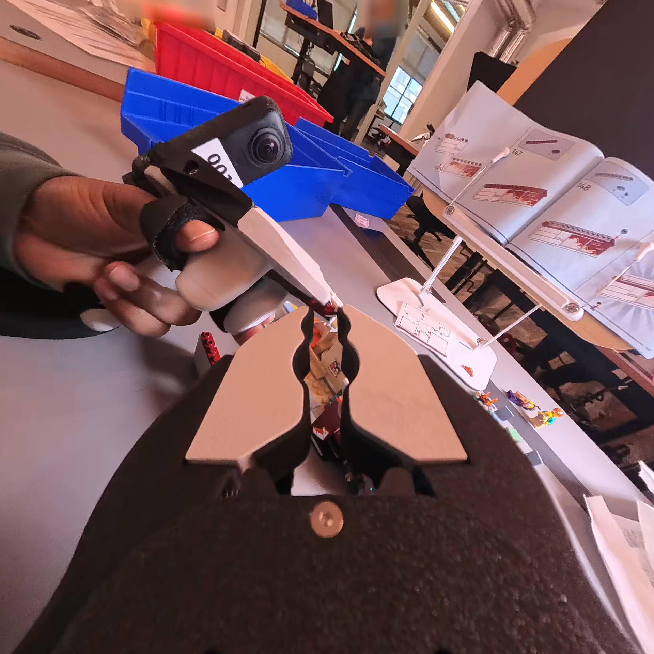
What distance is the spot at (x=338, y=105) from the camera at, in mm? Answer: 2925 mm
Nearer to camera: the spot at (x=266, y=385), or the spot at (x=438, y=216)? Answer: the spot at (x=266, y=385)
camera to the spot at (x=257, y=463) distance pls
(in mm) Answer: 64 mm
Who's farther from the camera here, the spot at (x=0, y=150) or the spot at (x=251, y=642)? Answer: the spot at (x=0, y=150)
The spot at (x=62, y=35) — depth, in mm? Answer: 519 mm
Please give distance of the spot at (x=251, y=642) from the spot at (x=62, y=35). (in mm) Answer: 909 mm
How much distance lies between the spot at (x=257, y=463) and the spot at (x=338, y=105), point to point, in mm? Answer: 3730 mm
